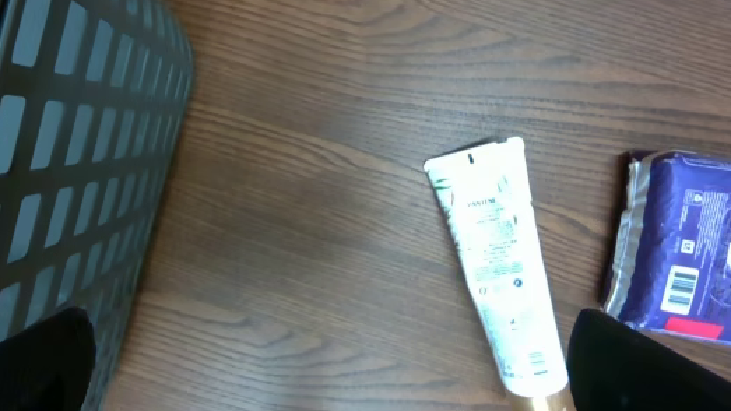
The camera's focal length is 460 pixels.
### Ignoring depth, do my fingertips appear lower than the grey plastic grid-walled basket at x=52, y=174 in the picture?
Yes.

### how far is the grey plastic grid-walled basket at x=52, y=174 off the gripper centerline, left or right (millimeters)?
Left 106 millimeters.

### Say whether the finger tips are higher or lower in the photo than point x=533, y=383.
Higher.

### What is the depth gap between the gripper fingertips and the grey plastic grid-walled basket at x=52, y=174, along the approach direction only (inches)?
3.5 inches.

